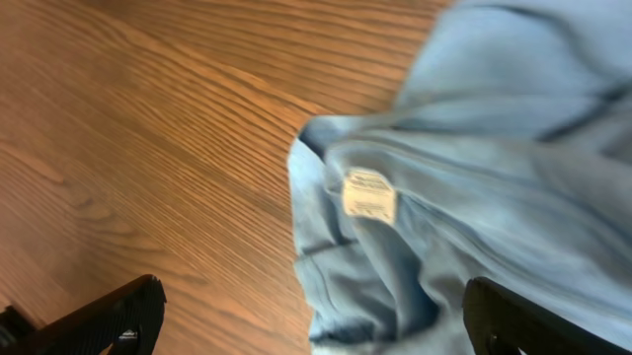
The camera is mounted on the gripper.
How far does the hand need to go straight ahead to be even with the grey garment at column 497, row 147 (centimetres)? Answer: ~6.1 centimeters
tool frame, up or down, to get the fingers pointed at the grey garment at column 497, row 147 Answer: up
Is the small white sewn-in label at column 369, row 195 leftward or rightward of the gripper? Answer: right
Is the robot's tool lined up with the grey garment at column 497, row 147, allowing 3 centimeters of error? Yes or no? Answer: no
